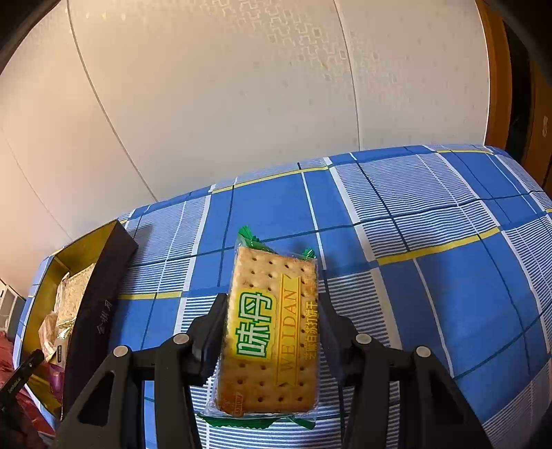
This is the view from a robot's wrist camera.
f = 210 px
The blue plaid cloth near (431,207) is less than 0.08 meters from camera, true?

No.

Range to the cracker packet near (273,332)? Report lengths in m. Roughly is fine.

About 0.10 meters.

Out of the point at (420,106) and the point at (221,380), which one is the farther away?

I think the point at (420,106).

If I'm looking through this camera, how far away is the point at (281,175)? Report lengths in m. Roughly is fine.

Around 0.28 meters.

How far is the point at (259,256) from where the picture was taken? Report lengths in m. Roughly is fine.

Looks like 0.12 meters.

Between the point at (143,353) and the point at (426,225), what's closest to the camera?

The point at (143,353) sits closer.

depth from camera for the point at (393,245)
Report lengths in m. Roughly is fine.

That's 0.16 meters.

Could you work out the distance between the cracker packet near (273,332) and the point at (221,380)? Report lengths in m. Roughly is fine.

I'd say 0.03 meters.

